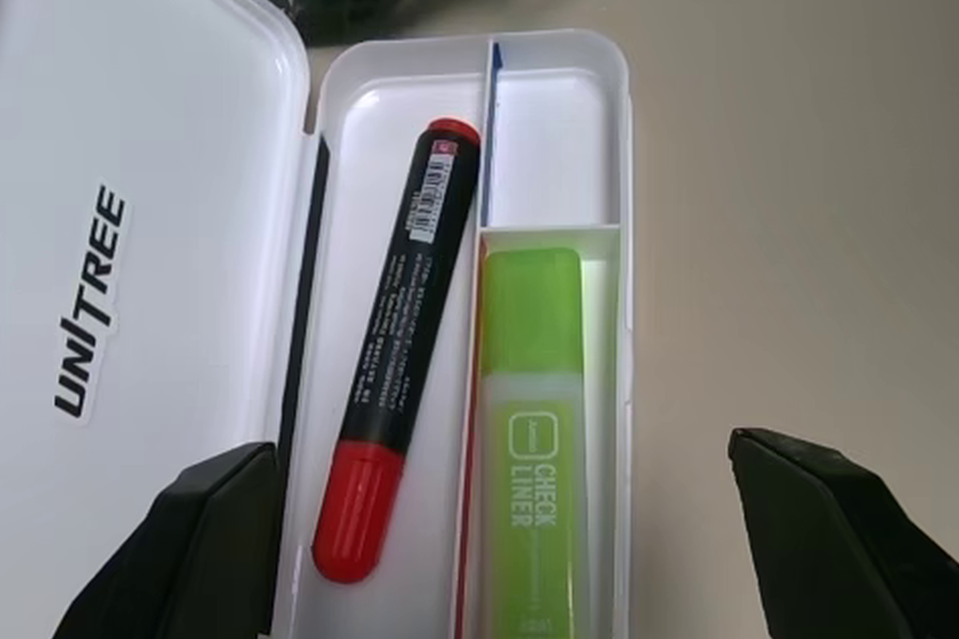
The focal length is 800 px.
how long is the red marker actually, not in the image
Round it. 5 in
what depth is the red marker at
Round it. 8 in
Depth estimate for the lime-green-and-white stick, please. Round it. 7 in
